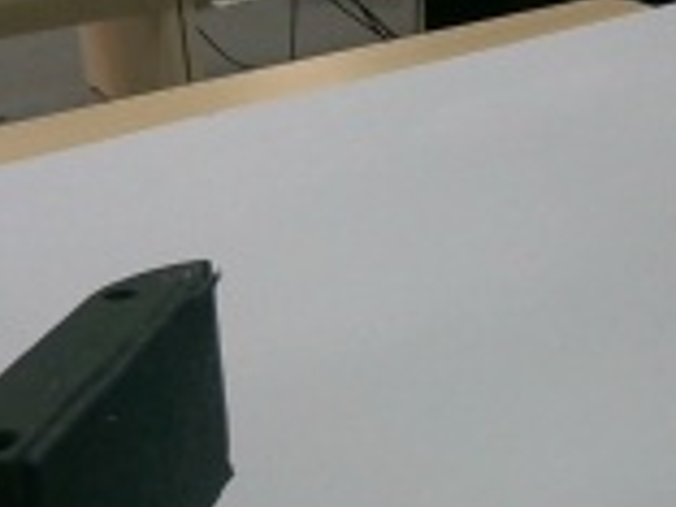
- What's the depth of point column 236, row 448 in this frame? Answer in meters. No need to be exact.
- 0.29 m
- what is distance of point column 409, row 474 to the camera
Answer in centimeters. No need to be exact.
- 27 cm
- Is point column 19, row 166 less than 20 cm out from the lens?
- No
